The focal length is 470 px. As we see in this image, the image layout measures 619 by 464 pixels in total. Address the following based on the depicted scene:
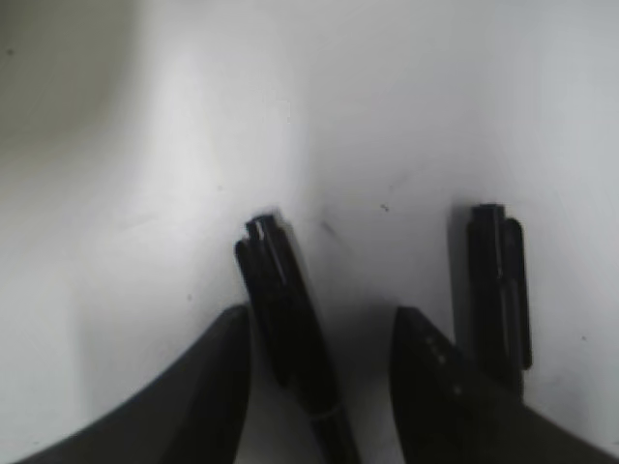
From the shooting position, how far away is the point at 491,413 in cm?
7.3

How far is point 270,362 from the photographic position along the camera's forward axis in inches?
4.74

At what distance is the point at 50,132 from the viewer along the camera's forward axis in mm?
114

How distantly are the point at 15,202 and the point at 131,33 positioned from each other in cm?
4.9

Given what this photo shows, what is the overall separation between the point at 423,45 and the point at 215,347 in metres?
0.084

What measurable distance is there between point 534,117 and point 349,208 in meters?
0.050

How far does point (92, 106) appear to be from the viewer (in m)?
0.114

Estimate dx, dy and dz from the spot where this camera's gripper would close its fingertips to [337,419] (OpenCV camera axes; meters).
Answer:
(0.004, 0.016, 0.001)

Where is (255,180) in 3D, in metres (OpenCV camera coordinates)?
(-0.013, -0.008, 0.117)

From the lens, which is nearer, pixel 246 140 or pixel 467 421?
pixel 467 421

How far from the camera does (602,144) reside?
0.390ft

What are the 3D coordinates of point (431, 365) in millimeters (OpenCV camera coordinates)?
(23, 28, 89)

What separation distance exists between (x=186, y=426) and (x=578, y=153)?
0.355 feet

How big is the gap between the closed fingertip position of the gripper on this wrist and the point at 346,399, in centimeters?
1.5

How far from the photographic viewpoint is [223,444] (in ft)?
0.305

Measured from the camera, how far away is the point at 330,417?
0.120m

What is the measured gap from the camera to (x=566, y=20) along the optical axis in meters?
0.115

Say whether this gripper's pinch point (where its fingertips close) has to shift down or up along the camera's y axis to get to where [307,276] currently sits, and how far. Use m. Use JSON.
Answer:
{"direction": "up", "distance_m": 0.020}

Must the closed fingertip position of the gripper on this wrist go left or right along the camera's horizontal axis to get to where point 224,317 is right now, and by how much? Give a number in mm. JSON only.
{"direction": "left", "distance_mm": 22}

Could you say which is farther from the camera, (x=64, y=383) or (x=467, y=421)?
(x=64, y=383)

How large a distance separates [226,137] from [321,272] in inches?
1.61

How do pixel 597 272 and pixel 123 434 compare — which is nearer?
pixel 123 434

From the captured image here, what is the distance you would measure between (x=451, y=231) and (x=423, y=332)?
30mm

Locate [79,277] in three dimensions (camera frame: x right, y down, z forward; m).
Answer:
(-0.057, 0.016, 0.119)

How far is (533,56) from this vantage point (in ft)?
0.380
